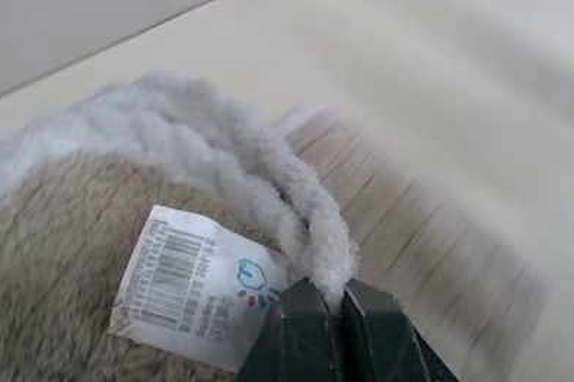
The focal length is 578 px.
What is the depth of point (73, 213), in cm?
11.7
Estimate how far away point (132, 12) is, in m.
0.29
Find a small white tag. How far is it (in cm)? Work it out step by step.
Position in the image: (187, 288)
Edges: (182, 356), (227, 229)
Span in pixels = sqrt((227 - 182)**2 + (356 - 229)**2) = 135 px
Physical span ~ 2.5 cm
Distance = focal length * physical span / span in pixels = 578 * 2.5 / 135 = 10.7 cm
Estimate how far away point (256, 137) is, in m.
0.12
